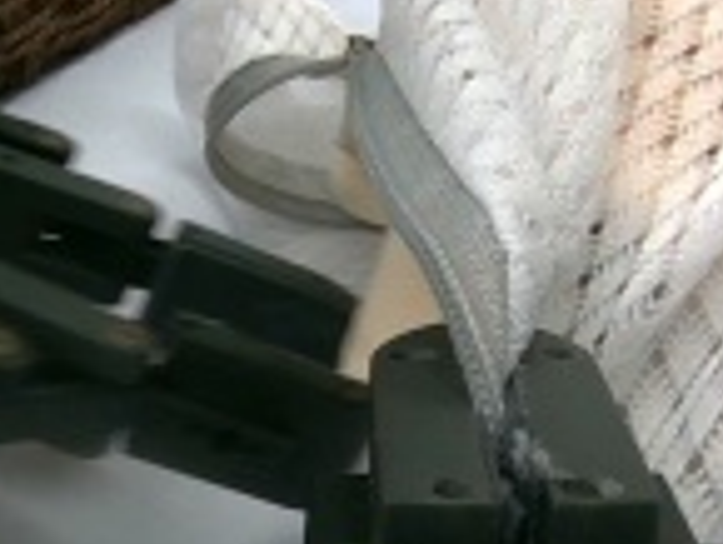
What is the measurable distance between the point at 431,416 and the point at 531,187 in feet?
0.11

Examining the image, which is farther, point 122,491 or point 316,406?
point 122,491

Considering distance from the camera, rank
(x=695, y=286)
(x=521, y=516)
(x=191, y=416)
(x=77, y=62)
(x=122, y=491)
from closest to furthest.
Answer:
(x=521, y=516), (x=695, y=286), (x=191, y=416), (x=122, y=491), (x=77, y=62)

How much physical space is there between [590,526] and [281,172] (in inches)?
6.65

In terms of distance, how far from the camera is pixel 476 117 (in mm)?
121

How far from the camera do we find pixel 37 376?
0.15 metres

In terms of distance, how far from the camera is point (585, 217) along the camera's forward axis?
0.12 meters

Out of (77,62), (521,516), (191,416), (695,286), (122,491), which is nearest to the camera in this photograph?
(521,516)

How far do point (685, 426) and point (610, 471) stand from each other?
0.04 m

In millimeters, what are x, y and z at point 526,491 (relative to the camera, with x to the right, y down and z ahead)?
(13, 17, 83)

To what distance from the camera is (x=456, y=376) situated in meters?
0.10

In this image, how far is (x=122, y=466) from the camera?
0.21 metres

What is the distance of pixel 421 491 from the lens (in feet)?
0.26

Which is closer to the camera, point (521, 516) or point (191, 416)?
point (521, 516)

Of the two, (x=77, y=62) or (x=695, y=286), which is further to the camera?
(x=77, y=62)

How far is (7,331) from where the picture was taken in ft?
0.48

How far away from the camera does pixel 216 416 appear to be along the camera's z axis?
161 mm

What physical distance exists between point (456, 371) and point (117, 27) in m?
0.28

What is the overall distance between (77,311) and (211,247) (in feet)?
0.13

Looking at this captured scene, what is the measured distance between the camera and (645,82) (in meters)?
0.14

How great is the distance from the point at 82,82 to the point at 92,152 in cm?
4.1

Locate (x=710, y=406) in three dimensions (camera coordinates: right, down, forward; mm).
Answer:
(37, 14, 112)

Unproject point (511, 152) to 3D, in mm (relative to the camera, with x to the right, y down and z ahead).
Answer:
(16, -12, 116)
